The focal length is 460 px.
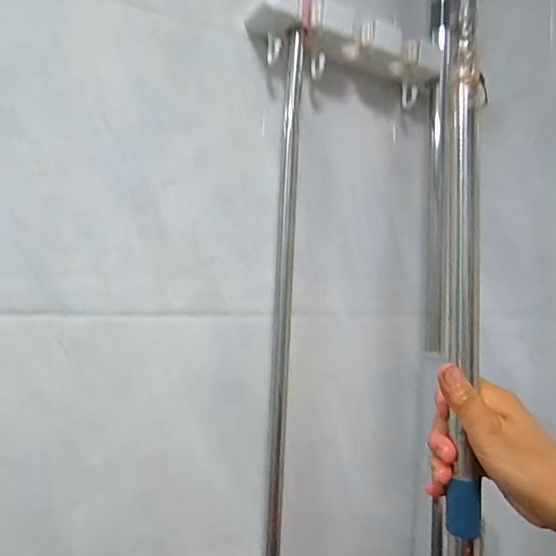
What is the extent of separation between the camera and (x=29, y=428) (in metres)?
0.407

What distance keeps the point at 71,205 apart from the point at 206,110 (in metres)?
0.168

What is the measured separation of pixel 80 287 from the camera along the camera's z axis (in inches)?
16.78

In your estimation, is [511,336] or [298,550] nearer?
[298,550]

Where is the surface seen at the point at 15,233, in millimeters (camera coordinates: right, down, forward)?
(-227, -38, 406)

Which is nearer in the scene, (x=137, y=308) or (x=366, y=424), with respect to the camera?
(x=137, y=308)

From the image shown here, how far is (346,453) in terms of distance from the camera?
22.09 inches

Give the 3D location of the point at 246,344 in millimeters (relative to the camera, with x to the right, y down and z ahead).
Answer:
(-33, 71, 495)

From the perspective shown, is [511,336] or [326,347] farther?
[511,336]

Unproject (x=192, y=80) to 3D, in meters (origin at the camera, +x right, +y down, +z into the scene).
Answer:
(-0.088, -0.203, 0.478)

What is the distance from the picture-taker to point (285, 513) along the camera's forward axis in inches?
20.90

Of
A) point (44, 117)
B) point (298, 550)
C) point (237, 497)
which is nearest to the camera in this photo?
point (44, 117)

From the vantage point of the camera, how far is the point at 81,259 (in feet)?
1.402

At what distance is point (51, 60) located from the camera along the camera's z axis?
419mm

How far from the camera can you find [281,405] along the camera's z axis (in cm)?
48.3

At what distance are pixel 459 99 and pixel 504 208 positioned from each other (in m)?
0.317

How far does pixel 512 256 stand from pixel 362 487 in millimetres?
359

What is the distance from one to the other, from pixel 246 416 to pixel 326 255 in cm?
20.9

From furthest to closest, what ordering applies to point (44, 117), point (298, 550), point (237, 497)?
point (298, 550) > point (237, 497) > point (44, 117)

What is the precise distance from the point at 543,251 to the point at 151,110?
49.5 cm

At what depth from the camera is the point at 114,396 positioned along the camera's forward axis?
43.9 cm

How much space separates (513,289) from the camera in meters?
0.619

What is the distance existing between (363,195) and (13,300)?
40.1 cm
